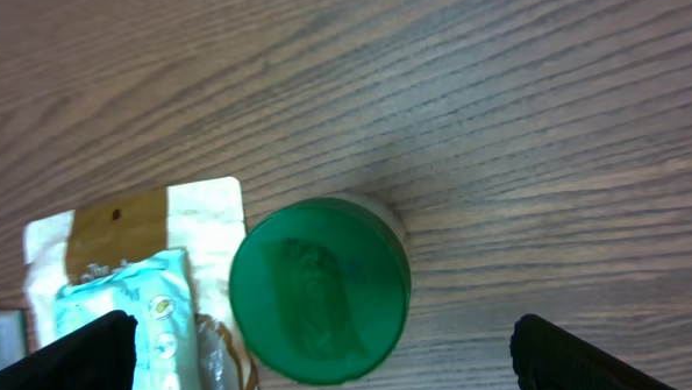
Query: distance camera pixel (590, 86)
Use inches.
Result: 7.5 inches
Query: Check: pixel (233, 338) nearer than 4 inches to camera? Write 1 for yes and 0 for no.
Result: 0
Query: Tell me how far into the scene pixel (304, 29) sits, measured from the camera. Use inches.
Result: 8.4 inches
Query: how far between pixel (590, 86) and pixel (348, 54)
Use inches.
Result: 4.9 inches
